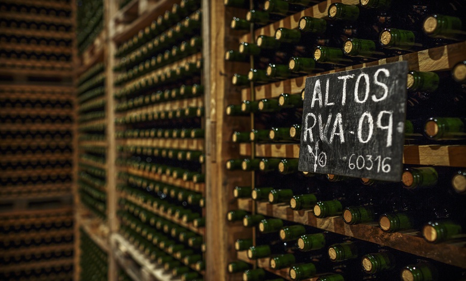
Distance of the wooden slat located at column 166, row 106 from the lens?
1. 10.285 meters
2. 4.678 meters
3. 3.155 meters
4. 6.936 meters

3.

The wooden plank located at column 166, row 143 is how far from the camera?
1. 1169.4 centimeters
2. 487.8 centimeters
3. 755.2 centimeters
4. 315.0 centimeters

4.

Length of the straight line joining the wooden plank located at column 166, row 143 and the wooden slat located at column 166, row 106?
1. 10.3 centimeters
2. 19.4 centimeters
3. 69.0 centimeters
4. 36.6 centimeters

2.

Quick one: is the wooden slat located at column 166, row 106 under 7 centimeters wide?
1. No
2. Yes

2.

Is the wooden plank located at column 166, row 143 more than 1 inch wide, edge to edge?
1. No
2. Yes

2.

